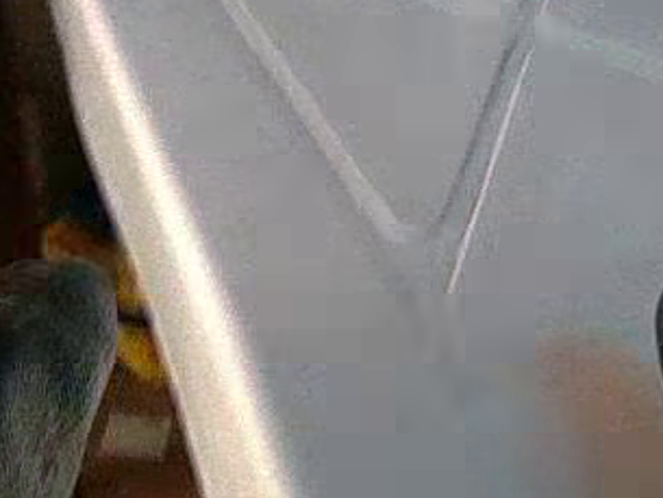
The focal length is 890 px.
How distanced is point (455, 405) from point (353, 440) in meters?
0.01

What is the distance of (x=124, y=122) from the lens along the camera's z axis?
0.15 meters

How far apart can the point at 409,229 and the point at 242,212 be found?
26mm

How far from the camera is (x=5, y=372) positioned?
0.07m

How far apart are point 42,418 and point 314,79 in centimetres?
10.1

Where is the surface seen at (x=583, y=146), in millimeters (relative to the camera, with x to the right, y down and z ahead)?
(48, -19, 167)

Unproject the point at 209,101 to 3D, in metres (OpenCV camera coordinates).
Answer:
(-0.021, -0.026, 0.156)

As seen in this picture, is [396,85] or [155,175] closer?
[155,175]

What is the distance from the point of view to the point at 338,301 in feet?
0.41

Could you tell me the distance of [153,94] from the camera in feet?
0.51

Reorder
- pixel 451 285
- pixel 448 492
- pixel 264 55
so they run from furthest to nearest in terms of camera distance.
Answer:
pixel 264 55, pixel 451 285, pixel 448 492

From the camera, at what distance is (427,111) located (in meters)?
0.17

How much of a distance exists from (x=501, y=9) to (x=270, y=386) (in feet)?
0.43

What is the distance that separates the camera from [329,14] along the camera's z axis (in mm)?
191

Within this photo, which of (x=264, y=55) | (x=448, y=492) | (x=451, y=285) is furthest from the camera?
(x=264, y=55)

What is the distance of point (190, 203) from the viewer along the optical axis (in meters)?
0.13

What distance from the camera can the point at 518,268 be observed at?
0.450ft

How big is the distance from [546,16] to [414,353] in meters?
0.12

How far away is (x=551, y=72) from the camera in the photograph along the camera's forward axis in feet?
0.62

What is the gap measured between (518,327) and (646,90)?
0.09m

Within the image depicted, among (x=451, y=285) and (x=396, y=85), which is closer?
(x=451, y=285)

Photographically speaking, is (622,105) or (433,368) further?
(622,105)

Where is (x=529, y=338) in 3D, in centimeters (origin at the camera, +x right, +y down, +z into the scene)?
(2.8, 1.3, 12.6)
